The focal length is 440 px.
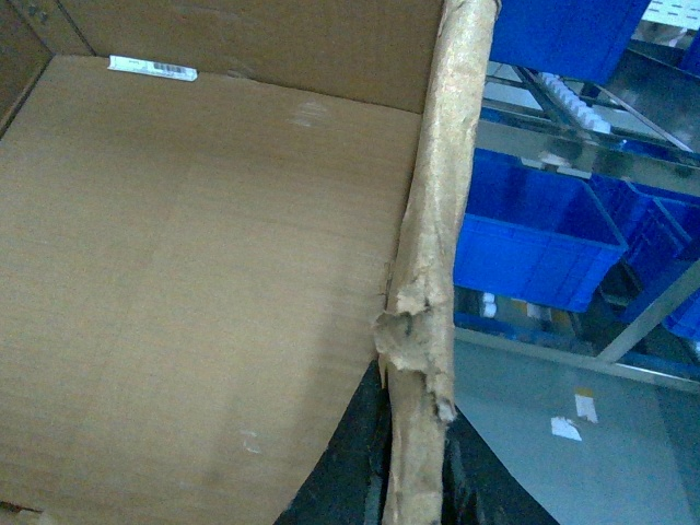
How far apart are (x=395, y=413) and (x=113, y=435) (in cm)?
21.5

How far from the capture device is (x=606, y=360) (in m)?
1.006

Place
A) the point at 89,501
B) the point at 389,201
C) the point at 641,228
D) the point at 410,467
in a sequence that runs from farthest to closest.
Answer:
the point at 641,228, the point at 389,201, the point at 89,501, the point at 410,467

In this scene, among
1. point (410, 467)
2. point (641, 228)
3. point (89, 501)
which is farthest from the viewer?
point (641, 228)

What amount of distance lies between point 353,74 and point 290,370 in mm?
193

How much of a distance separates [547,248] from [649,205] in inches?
14.10

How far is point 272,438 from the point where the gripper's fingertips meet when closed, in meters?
0.153

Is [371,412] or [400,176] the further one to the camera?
[400,176]

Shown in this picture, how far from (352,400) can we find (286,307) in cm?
18.6

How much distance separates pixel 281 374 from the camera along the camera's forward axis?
24.2 cm

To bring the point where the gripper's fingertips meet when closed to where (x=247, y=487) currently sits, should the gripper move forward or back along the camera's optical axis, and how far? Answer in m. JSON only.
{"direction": "forward", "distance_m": 0.119}

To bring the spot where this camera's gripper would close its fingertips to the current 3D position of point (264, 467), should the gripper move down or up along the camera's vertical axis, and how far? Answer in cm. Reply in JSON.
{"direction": "down", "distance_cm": 7.8}

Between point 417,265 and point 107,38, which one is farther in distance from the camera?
point 107,38

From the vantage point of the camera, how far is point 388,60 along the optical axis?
0.266 meters

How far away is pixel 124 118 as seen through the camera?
1.002ft

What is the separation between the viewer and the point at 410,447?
0.234 ft

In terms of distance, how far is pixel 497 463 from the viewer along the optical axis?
6.7 cm

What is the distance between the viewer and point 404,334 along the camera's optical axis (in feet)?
0.230

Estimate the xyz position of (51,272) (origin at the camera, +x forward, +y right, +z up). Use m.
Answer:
(0.261, -0.183, -0.002)

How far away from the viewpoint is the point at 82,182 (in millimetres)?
286

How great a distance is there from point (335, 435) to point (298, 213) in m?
0.220

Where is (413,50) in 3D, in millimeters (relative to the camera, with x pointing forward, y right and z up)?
(248, 32, 125)

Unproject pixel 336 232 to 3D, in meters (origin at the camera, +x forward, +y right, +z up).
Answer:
(0.275, -0.013, 0.024)

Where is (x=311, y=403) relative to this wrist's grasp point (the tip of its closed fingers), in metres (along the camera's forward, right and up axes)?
(0.135, -0.034, -0.049)

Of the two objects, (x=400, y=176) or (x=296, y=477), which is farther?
(x=400, y=176)

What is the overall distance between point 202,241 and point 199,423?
10.8 cm

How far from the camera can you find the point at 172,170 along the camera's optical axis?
290mm
